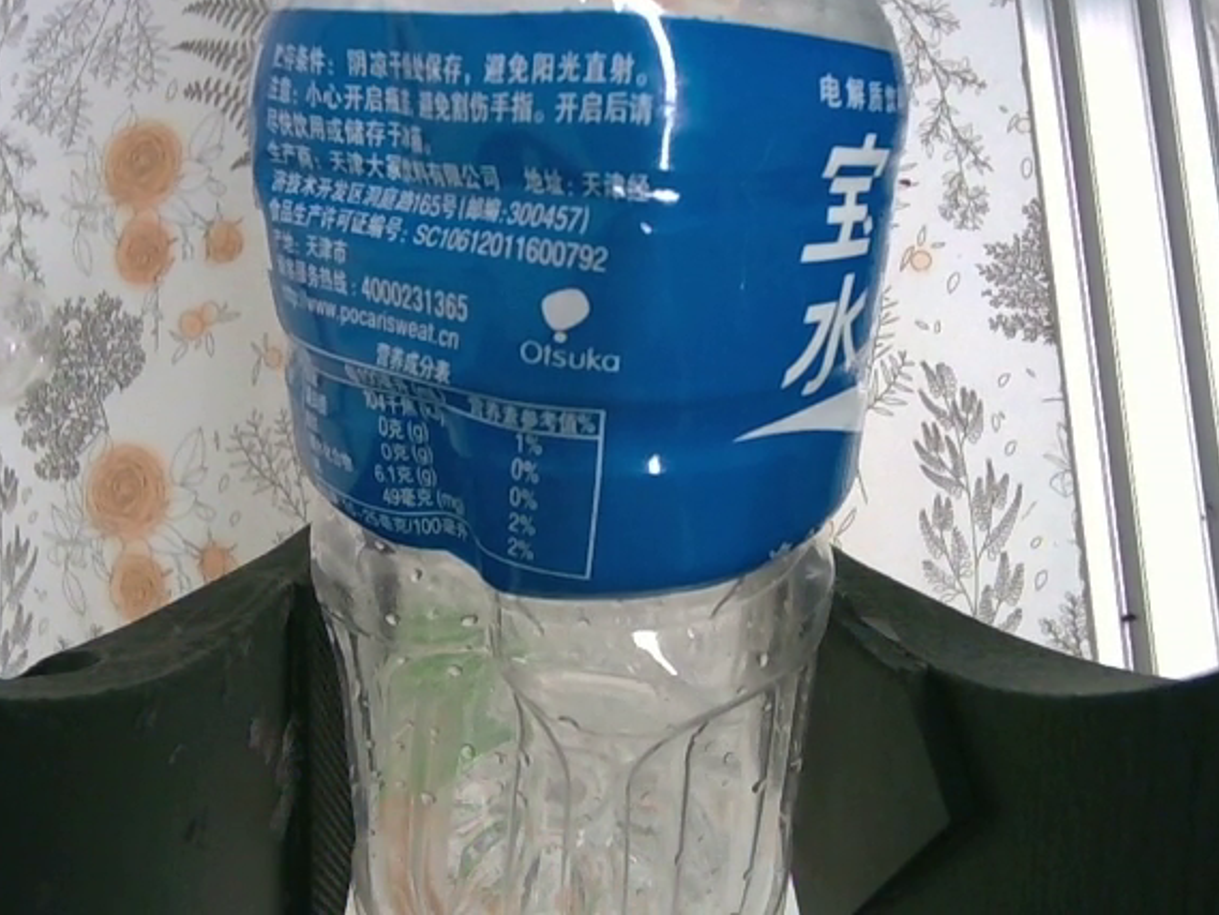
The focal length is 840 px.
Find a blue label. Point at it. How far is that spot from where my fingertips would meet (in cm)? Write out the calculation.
Where the fingertips would meet: at (566, 508), depth ≈ 14.9 cm
Blue label: at (579, 241), depth ≈ 6.1 cm
Forward = object depth - fingertip depth = 6.1 - 14.9 = -8.8 cm
Right of the fingertips ≈ 0.0 cm
Down from the fingertips ≈ -3.1 cm
Distance = sqrt(forward^2 + right^2 + down^2) = sqrt((-8.8)^2 + 0.0^2 + (-3.1)^2) = 9.3 cm
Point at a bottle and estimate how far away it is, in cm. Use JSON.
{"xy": [579, 133], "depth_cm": 5.9}
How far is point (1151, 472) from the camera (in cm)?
29.6
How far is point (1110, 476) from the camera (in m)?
0.298
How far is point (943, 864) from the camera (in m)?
0.066
